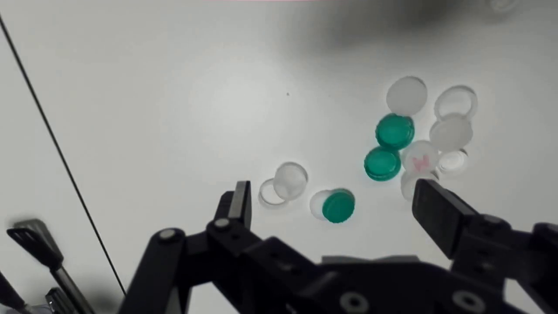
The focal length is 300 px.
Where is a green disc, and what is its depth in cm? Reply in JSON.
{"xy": [338, 208], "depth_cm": 36.7}
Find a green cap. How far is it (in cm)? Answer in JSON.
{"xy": [396, 125], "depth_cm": 32.9}
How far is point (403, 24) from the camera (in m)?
0.29
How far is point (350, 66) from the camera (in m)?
0.31
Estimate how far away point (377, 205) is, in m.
0.38
